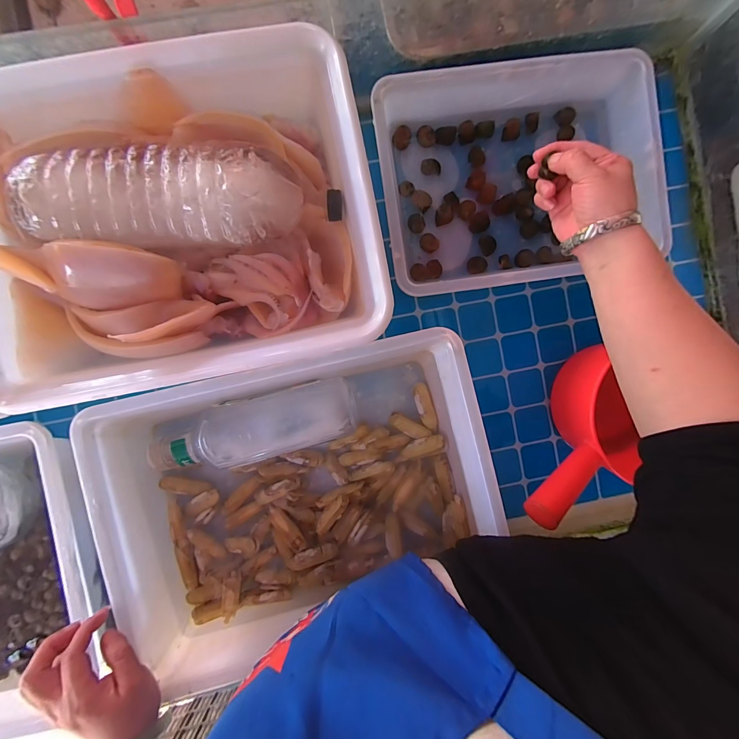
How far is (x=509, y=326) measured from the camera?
0.479 m

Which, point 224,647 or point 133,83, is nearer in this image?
point 133,83

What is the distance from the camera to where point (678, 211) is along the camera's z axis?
19.50 inches

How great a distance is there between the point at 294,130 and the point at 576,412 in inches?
17.53

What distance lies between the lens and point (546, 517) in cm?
34.1

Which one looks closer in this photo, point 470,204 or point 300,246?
point 300,246

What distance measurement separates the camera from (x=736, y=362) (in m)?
0.263

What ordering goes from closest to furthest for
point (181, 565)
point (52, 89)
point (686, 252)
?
point (52, 89) < point (181, 565) < point (686, 252)

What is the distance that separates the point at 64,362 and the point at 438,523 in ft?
1.509

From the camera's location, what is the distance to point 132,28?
30.6cm

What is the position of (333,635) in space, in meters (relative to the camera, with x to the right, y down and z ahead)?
(-0.026, 0.195, 0.247)

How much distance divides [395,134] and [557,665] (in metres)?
0.529

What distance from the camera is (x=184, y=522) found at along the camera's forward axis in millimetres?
421

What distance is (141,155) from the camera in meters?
0.308

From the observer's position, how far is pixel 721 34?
423 mm

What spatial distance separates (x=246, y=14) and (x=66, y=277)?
0.295 metres

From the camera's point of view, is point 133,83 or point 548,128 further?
point 548,128

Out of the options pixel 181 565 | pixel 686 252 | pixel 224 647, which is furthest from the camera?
pixel 686 252

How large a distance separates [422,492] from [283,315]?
28.4 cm

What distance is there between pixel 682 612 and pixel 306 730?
0.721ft

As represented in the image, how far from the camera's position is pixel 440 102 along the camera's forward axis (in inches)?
16.43

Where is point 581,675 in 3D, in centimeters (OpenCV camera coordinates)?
(10.8, 15.6, 17.2)

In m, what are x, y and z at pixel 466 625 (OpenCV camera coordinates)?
(0.062, 0.163, 0.215)
